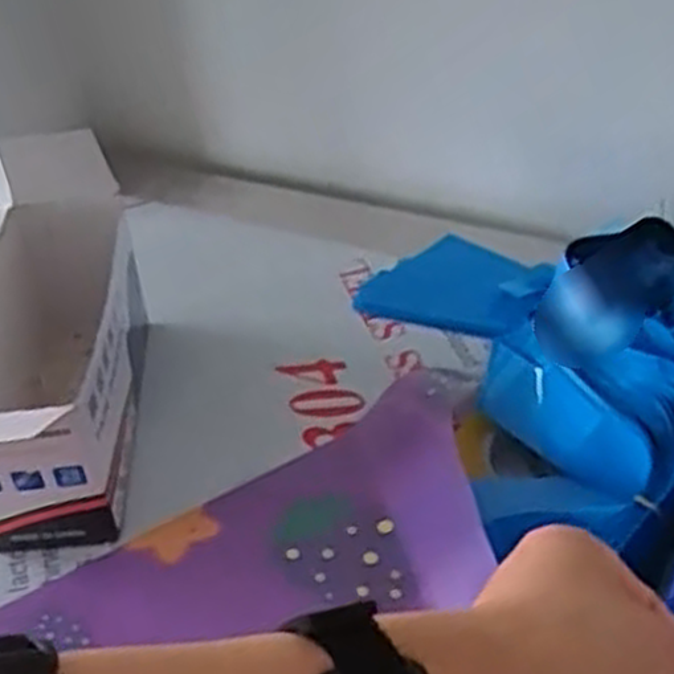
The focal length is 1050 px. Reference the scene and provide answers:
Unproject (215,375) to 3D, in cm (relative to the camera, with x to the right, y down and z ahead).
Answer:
(-8.2, 2.6, 69.8)

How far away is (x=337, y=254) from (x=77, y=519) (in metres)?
0.330

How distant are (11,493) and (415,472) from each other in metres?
0.222

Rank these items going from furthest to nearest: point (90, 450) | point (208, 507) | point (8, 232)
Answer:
point (8, 232) → point (208, 507) → point (90, 450)

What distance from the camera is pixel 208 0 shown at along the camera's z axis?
38.48 inches

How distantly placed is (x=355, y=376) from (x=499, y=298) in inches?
4.76

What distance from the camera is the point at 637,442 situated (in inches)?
21.17

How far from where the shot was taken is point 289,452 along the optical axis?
631 millimetres

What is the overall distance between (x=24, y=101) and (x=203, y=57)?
0.183 m

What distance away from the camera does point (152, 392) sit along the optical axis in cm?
69.4

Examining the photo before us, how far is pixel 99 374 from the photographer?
1.834 feet

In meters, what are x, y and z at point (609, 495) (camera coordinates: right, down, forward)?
(0.132, 0.079, 0.532)

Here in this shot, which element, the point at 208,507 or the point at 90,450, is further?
the point at 208,507

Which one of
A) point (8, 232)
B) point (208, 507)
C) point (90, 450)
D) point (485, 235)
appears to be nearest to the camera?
point (90, 450)

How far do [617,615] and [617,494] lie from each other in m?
0.205

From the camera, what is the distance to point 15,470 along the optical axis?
0.539 meters

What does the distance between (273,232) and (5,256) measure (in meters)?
0.247

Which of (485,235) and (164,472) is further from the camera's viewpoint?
(485,235)

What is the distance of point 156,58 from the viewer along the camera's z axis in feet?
3.392

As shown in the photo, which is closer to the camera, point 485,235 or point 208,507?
point 208,507

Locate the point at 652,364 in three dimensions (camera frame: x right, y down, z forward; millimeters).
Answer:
(162, 16, 573)

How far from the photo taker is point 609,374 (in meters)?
0.586

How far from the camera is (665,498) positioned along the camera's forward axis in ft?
1.674
